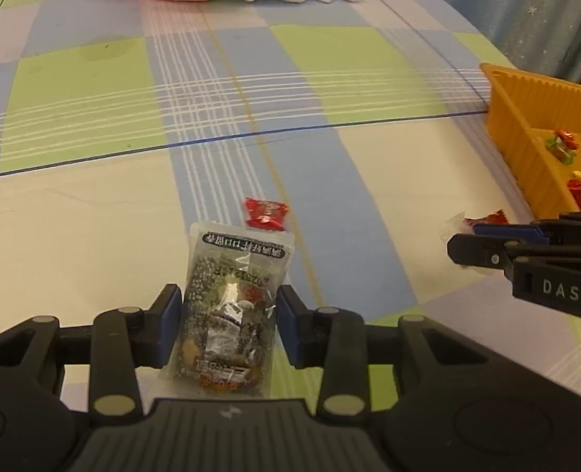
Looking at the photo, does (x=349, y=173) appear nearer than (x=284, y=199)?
No

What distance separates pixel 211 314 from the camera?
0.143 metres

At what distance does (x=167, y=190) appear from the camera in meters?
0.277

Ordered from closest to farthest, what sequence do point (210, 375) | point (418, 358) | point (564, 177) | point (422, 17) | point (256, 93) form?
point (418, 358)
point (210, 375)
point (256, 93)
point (564, 177)
point (422, 17)

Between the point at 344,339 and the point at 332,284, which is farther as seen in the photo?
the point at 332,284

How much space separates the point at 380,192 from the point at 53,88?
318mm

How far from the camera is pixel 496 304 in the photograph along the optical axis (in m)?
0.276

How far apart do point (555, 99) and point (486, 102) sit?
99 mm

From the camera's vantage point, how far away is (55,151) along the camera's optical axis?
0.275 m

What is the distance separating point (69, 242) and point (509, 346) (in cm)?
32.9

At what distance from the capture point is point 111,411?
58 millimetres

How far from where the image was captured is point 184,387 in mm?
137

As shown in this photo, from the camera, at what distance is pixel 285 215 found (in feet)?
0.932

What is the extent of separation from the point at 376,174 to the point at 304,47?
0.188 m

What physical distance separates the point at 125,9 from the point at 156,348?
1.533 ft

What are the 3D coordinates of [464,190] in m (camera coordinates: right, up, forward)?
(0.160, 0.038, 0.332)

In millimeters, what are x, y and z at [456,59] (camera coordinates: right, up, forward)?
(235, 230, 462)

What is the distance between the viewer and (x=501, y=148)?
36.9 centimetres

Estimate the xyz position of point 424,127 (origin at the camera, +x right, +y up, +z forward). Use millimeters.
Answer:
(136, 104, 368)

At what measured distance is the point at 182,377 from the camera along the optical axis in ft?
0.454

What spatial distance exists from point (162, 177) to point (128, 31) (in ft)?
0.743

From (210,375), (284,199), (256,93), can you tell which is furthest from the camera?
(256,93)

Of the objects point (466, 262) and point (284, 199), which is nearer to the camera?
point (466, 262)
